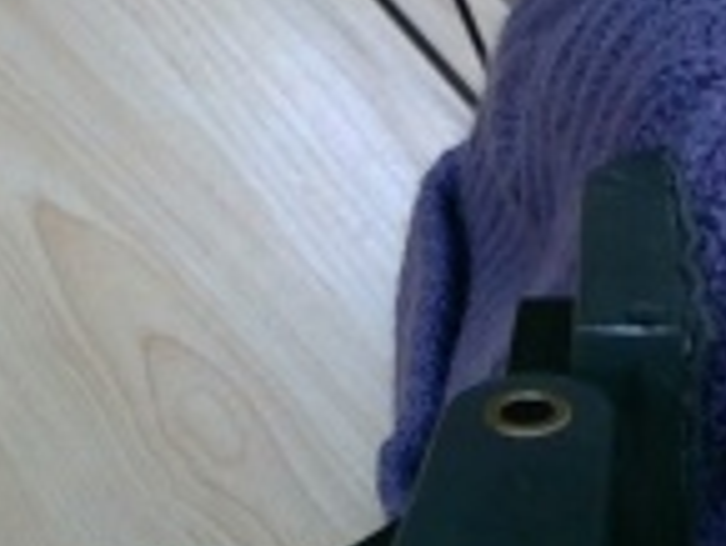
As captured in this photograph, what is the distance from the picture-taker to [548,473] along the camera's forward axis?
0.211 ft

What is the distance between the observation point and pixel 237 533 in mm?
295

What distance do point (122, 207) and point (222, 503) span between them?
9.3cm

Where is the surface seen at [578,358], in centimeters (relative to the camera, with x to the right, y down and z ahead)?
(1.5, 0.6, 7.7)

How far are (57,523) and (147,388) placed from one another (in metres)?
0.038

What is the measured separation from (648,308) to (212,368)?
245 millimetres

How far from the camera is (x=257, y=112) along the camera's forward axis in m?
0.343

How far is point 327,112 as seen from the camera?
1.112ft

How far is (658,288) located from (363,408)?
22.6 cm

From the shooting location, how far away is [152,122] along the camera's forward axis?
34.8 cm

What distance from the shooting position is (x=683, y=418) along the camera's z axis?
0.249ft

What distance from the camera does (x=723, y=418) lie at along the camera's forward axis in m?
0.090

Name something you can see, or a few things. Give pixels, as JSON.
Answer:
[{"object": "beanie", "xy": [663, 42]}]

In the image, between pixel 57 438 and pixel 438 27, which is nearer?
pixel 57 438

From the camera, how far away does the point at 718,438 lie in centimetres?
9.0

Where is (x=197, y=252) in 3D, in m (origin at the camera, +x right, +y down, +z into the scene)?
(-0.044, -0.006, 0.328)

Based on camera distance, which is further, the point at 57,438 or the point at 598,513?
the point at 57,438
